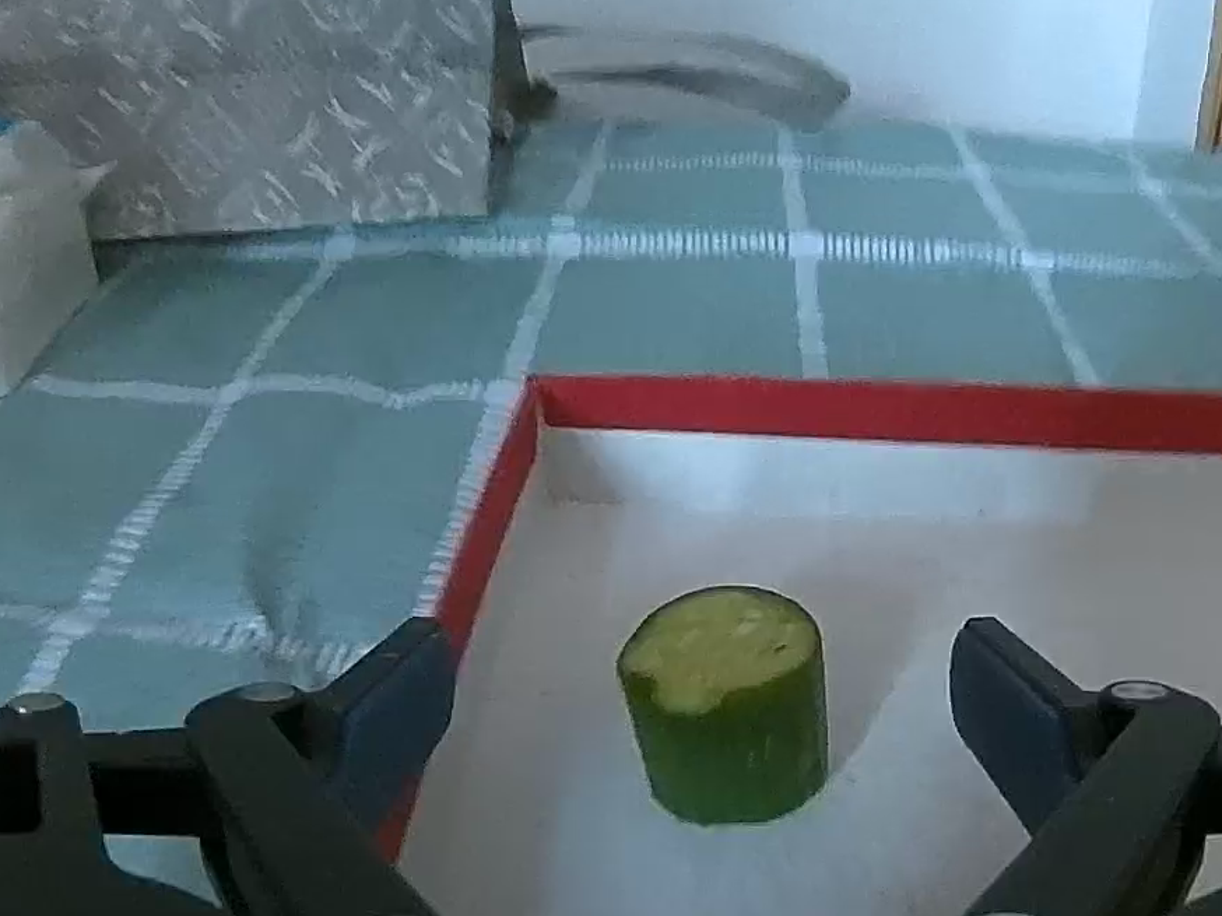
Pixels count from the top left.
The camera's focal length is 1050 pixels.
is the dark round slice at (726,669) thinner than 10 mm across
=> No
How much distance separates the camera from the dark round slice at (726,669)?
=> Around 161 mm.
